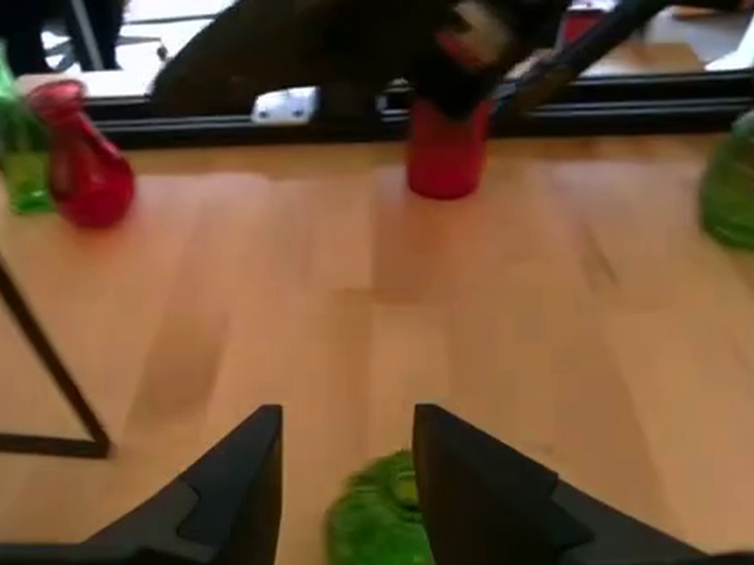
**How far is the ribbed red vase at (448, 139) from the end effector fingertips?**
around 356 millimetres

**gripper cam: up or down to line up with the green vase at (20, 136)?**
up

**Left of the end effector or right of it, where's the green vase at (20, 136)?**
left

**How far does the camera sit from the green vase at (20, 136)?**
around 454 millimetres

